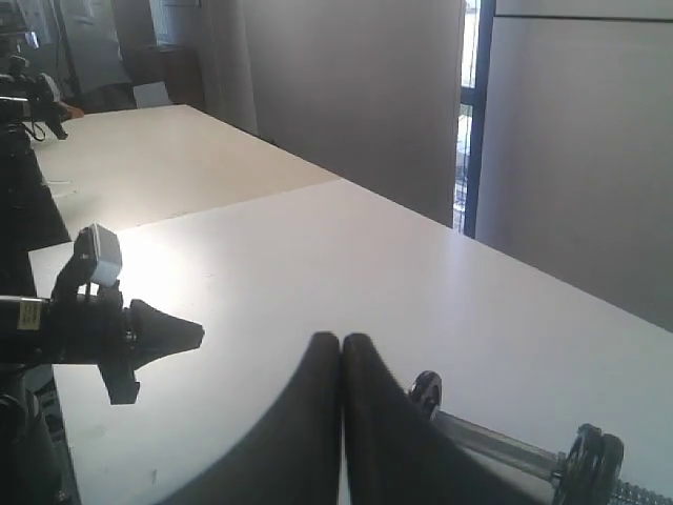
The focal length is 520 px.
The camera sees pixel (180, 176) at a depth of 53.8 in.
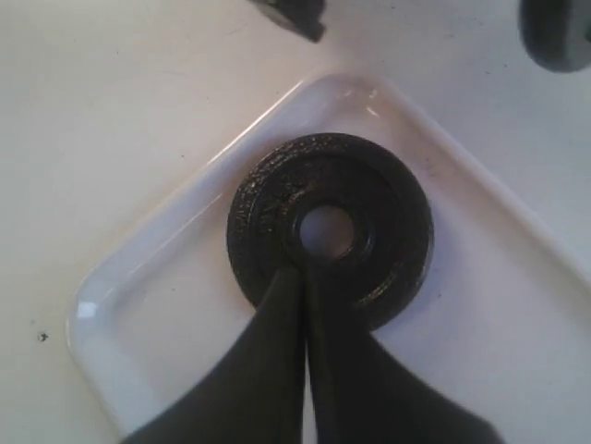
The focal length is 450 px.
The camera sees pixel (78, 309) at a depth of 8.1 in.
